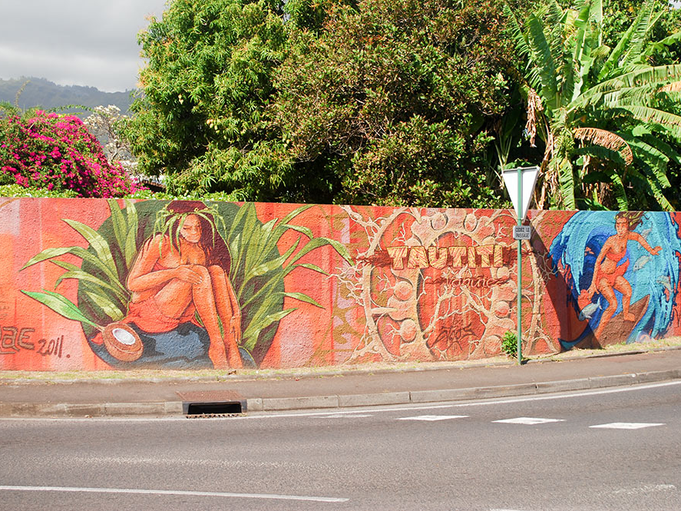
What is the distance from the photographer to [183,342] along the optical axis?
35.4 feet

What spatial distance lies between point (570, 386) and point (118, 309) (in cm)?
713

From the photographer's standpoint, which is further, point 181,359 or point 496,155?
point 496,155

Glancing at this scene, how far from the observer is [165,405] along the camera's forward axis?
8767 mm

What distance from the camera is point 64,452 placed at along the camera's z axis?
22.0 feet

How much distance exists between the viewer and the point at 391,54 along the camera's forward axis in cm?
1548

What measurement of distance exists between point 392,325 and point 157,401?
4.53 m

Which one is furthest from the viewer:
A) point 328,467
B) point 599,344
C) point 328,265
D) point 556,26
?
point 556,26

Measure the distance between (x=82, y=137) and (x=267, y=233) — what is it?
25.6 ft

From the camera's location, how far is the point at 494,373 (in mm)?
11373

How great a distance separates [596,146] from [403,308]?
754 cm

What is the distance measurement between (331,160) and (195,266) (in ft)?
24.3

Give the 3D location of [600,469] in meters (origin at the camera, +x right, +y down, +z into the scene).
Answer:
(2.33, 1.92, 6.10)

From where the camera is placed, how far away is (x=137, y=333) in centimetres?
1060

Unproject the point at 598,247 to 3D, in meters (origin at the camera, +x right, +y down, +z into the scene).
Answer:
(5.18, -0.17, 13.67)

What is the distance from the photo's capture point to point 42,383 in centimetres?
973

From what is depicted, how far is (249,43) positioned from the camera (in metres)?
18.7

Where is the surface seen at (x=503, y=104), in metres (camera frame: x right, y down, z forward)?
(4.18, -3.86, 17.48)

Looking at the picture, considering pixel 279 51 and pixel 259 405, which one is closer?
pixel 259 405

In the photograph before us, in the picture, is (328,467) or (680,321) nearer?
(328,467)

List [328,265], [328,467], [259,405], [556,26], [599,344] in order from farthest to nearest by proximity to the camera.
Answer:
[556,26], [599,344], [328,265], [259,405], [328,467]

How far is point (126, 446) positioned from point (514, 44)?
14.0m

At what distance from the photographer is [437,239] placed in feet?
39.7
